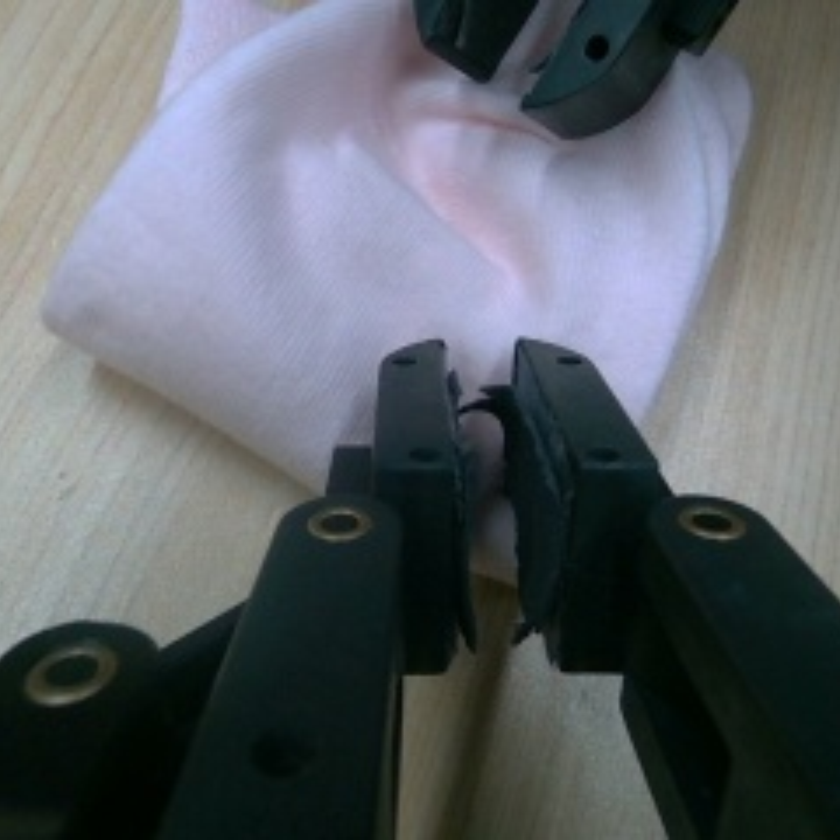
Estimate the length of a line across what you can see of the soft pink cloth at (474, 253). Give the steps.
Physical size ≈ 7.4 cm
Edge pixels: (153, 125), (676, 334)
Size in the image = √((676 - 153)² + (334 - 125)²) = 563 px
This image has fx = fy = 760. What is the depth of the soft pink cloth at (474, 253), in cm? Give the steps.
Distance from the camera = focal length · physical size / size in the image = 760 · 7.4 / 563 = 10.0 cm
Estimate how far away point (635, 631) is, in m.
0.077
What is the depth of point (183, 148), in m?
0.095
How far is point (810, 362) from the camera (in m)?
0.126
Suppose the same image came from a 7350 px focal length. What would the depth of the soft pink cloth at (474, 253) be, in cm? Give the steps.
Distance from the camera = focal length · physical size / size in the image = 7350 · 7.4 / 563 = 96.6 cm
